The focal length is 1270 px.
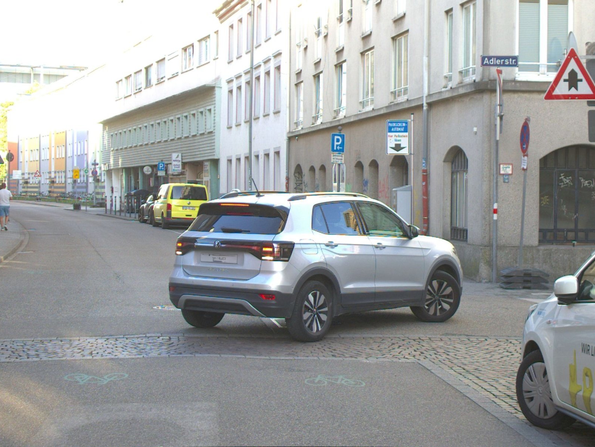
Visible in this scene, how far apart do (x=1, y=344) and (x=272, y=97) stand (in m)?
37.5

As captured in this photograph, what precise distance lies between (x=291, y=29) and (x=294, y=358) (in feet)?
115

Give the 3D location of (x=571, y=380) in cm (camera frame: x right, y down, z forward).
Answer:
(180, 103, 840)

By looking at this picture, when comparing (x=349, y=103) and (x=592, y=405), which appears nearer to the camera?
(x=592, y=405)

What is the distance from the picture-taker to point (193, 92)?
215 feet

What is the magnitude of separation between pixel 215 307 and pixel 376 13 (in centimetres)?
2083

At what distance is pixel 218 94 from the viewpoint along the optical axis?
61.5m

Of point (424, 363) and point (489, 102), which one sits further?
point (489, 102)

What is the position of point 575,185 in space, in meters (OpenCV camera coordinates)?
(5.21, -0.70, 23.96)

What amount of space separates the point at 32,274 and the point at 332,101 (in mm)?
17970

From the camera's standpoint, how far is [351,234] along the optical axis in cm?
1404

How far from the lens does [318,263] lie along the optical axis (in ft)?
43.9

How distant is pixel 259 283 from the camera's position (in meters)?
13.3

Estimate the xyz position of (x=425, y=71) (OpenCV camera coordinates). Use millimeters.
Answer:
(2831, -3336, 28213)

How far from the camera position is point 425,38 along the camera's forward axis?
92.6 feet

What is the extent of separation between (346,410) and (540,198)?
14783 mm

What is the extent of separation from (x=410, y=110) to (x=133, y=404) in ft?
68.7

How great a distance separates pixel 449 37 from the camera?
86.7ft

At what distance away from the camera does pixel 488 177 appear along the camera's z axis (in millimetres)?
23908

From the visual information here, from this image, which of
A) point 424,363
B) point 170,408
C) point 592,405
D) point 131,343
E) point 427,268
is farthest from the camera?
point 427,268

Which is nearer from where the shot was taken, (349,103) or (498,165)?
(498,165)

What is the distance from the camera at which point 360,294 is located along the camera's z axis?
13.9 meters

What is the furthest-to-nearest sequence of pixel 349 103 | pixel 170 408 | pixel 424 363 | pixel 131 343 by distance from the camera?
pixel 349 103 > pixel 131 343 > pixel 424 363 > pixel 170 408
